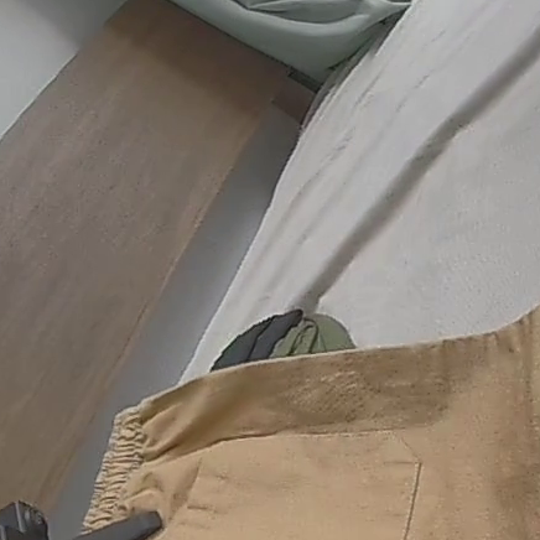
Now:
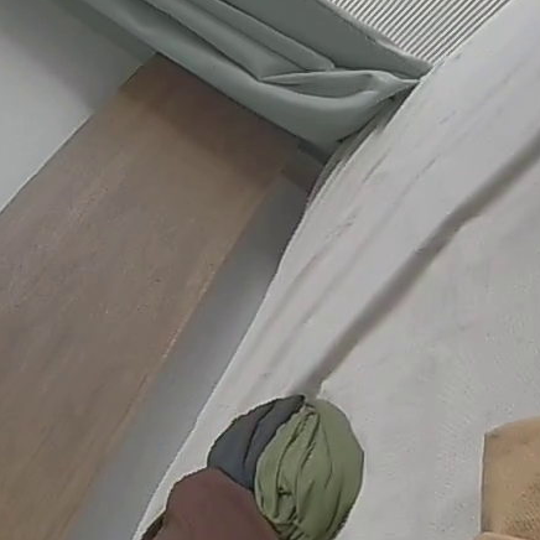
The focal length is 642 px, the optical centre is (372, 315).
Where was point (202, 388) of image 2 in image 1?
[201, 316]
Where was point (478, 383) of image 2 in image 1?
[477, 279]
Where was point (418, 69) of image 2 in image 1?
out of view
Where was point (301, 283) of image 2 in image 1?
[296, 207]
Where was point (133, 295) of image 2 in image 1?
[127, 229]
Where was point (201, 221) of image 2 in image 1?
[193, 153]
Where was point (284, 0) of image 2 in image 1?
out of view
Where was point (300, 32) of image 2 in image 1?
out of view
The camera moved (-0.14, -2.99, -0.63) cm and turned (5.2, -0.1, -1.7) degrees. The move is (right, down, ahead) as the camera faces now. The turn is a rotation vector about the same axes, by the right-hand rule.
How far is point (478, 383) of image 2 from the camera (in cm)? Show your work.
Same point in image 1: (477, 279)
Lens distortion: small
Without the rotation = (477, 279) rotated by (-5.2, 0.1, 1.7) degrees = (478, 340)
Disparity in y = 340 − 383 = -43 px
Pixels from centre = 340 − 315 = 25 px
Depth = (focal length × move down − pixels from centre × move ahead) ÷ disparity = (642 × (-2.99) − 25 × (-0.63)) ÷ (-43) = (-1919.58 − (-15.75)) ÷ (-43) = -1903.83 ÷ (-43) = 44.3 cm
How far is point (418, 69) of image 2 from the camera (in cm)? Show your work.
Same point in image 1: out of view, so can't triangulate
Estimated depth ≈ 126.0 cm
